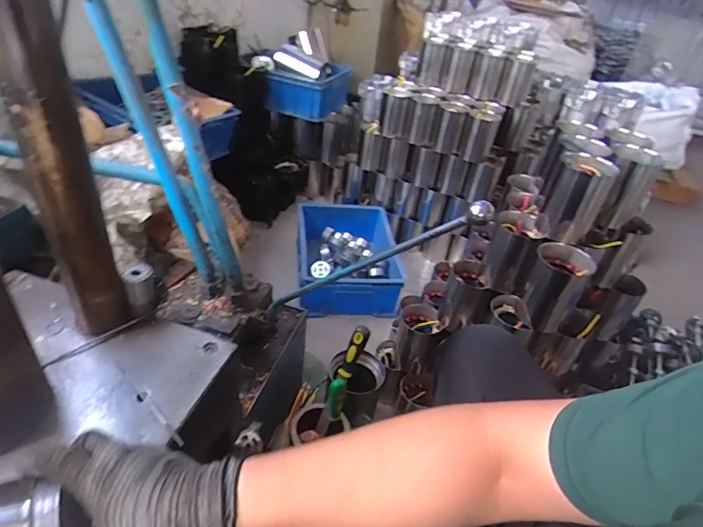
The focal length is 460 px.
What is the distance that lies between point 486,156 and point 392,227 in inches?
14.99

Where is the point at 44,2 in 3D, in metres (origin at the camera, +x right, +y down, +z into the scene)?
(-0.275, -0.234, 0.407)

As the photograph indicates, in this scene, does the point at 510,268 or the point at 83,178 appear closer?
the point at 83,178

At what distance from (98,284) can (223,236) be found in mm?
197

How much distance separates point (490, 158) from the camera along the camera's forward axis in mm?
1482

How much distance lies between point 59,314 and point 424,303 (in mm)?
704

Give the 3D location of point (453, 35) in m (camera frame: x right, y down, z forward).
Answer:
(0.362, -0.810, 1.621)

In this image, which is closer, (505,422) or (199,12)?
(505,422)

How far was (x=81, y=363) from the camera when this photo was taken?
0.569 metres

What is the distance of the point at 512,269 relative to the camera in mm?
896

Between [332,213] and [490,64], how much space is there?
708mm

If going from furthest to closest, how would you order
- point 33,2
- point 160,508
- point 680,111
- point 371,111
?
point 680,111, point 371,111, point 33,2, point 160,508

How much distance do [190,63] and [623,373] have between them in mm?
1479

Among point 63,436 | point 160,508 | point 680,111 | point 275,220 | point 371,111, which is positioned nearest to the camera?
point 160,508

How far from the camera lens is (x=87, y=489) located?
363mm

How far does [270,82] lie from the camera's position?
5.494 ft

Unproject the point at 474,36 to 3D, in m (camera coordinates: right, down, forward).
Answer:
(0.434, -0.800, 1.611)

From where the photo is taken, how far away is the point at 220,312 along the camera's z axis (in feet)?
2.575

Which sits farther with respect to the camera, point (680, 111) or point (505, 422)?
point (680, 111)

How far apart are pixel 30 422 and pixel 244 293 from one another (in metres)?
0.381

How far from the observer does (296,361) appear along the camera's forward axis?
40.20 inches

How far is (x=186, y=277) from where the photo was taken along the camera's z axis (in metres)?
0.864

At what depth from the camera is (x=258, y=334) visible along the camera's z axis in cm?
84.5
